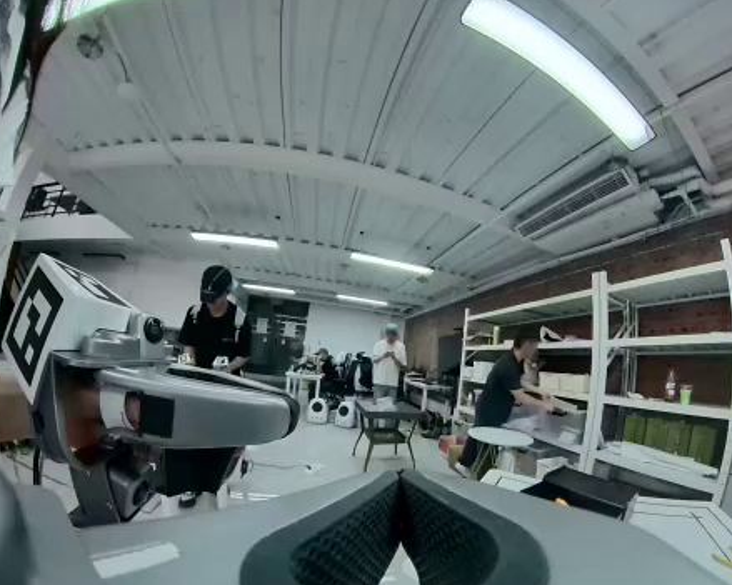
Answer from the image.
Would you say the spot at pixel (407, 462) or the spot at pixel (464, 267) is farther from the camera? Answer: the spot at pixel (464, 267)
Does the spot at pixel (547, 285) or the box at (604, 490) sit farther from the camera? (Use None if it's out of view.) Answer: the spot at pixel (547, 285)
